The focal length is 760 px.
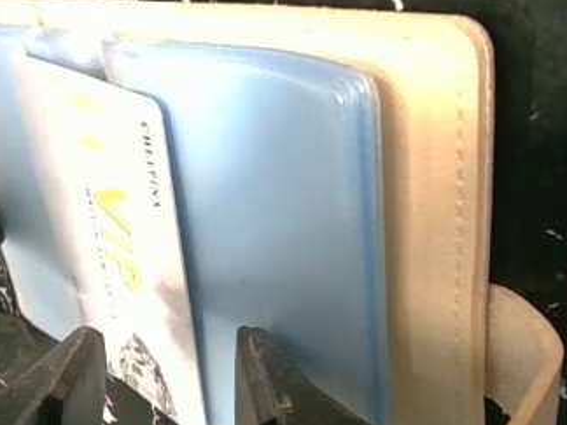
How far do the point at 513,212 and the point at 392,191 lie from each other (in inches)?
0.67

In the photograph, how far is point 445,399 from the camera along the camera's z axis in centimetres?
12.3

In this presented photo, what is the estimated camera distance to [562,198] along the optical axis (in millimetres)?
105

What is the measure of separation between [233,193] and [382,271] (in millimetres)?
31

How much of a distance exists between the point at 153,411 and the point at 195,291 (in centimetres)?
7.8

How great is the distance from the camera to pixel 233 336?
152mm

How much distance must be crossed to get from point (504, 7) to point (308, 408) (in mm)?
56

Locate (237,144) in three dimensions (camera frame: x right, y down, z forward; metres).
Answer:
(-0.008, -0.011, 0.128)

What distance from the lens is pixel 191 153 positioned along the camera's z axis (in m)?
0.137

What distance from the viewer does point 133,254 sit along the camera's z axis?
0.163 meters

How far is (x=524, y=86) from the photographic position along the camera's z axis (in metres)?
0.102

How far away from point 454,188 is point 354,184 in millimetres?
15

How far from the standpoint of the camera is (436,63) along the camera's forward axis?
0.334 ft

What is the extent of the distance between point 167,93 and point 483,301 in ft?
0.209

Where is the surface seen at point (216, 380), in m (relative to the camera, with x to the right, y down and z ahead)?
(-0.015, 0.037, 0.163)

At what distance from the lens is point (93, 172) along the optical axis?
0.161 meters

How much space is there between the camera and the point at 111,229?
0.541ft

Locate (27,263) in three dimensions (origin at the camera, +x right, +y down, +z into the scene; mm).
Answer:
(-74, 15, 210)
